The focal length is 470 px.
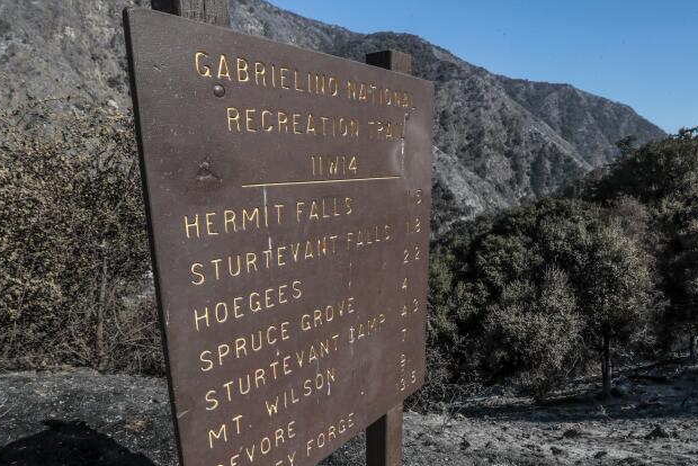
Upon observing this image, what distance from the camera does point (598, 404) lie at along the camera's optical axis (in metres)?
12.2

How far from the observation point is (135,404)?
211 inches

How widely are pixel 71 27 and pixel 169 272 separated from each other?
229ft

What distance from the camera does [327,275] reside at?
229 cm

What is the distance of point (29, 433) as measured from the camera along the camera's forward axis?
4616 millimetres

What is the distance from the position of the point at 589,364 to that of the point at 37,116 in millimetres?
17766

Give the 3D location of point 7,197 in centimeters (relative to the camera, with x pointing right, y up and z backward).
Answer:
(-486, 49, -720)

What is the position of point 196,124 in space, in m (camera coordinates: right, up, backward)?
(-0.51, 0.37, -1.66)

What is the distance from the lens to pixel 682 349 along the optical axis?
61.3ft

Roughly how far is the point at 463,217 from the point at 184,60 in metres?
61.8

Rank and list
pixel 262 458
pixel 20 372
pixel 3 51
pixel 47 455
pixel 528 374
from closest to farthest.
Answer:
pixel 262 458, pixel 47 455, pixel 20 372, pixel 528 374, pixel 3 51

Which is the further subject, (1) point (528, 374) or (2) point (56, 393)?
(1) point (528, 374)

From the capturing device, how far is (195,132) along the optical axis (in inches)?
65.3

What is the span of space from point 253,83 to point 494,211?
192ft

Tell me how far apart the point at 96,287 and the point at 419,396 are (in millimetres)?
8001

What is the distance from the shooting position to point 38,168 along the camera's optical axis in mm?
7592

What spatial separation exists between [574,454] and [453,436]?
1.58 meters

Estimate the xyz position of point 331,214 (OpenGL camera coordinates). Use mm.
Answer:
(-77, 86, -2260)

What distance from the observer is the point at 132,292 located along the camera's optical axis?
362 inches

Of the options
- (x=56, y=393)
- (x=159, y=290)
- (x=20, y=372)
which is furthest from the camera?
(x=20, y=372)

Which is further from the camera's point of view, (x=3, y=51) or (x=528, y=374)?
(x=3, y=51)

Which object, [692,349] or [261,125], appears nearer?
[261,125]

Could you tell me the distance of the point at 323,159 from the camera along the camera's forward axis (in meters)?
2.18
